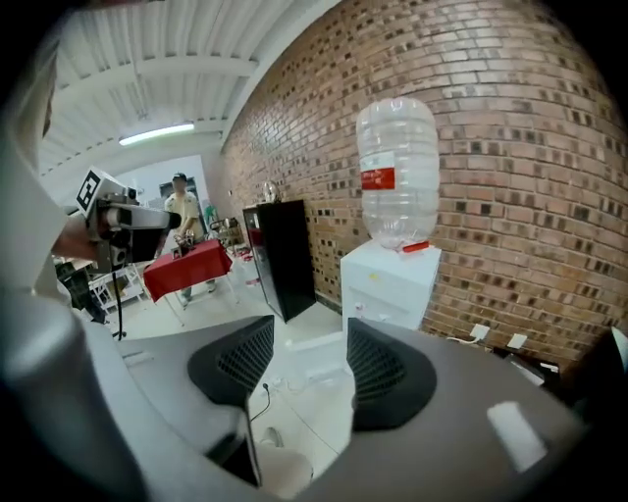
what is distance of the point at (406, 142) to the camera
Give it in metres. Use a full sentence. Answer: The estimated depth of the point at (406, 142) from the camera is 0.284 metres.
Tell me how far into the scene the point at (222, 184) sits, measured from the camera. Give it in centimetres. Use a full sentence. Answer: The z-distance from the camera to the point at (222, 184) is 334.7 centimetres.
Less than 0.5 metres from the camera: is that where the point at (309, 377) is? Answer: no
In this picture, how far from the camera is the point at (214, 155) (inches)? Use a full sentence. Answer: The point at (214, 155) has a depth from the camera of 118.4 inches.
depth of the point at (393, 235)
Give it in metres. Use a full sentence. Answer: Along the camera's viewing axis, the point at (393, 235) is 0.416 metres out.
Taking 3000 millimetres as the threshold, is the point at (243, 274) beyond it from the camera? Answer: no
